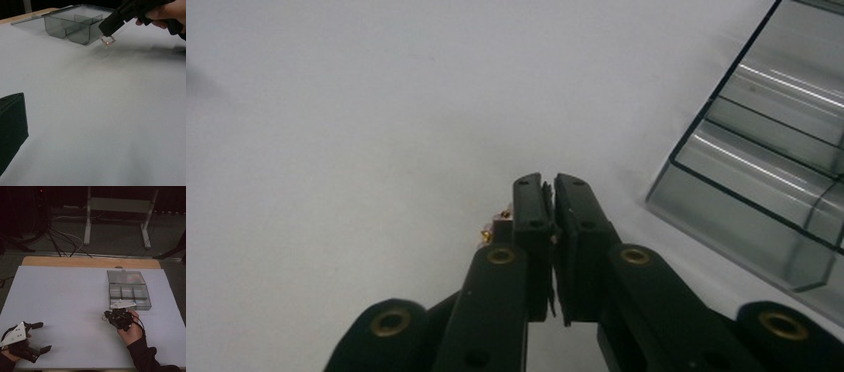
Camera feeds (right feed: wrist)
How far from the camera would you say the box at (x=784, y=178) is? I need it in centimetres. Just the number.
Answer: 15.6
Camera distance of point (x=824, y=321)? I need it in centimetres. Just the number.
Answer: 12.9
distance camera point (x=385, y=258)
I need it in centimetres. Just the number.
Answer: 15.1
